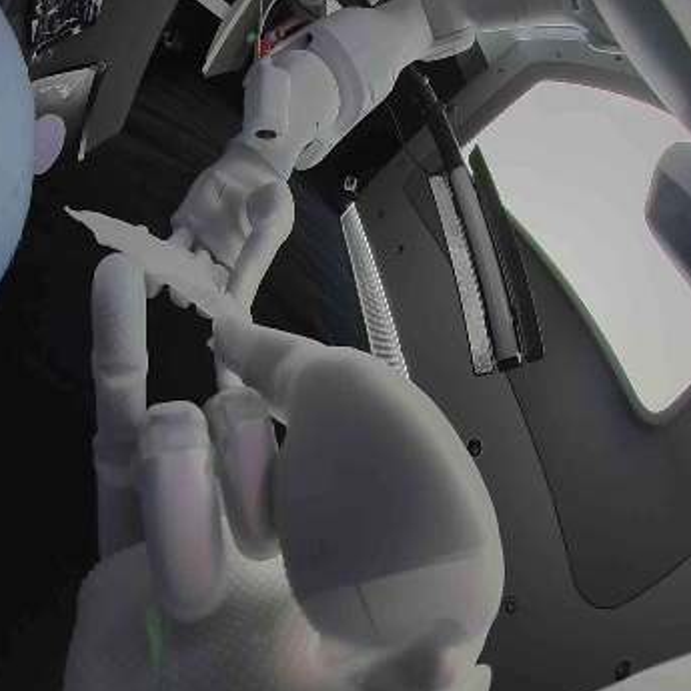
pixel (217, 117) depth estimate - 1.625m.
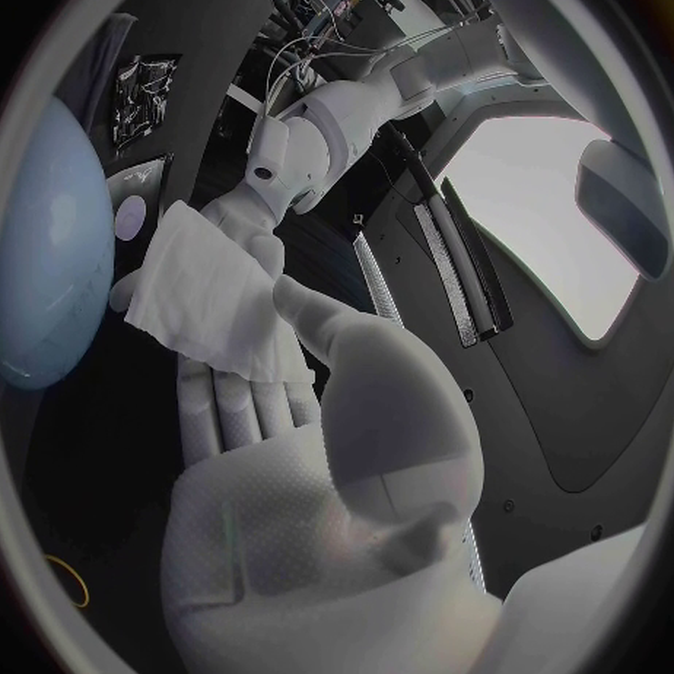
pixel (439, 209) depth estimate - 0.459m.
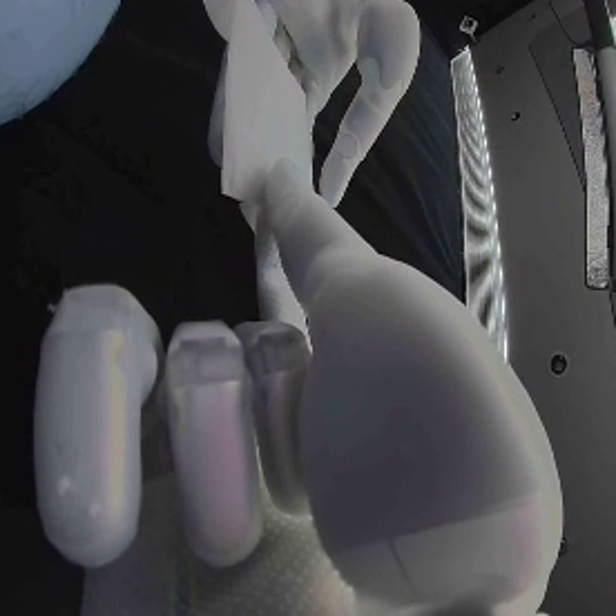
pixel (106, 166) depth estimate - 0.511m.
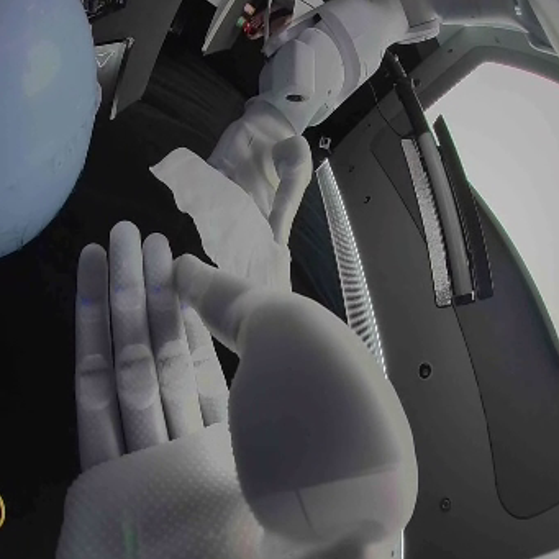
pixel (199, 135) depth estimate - 1.220m.
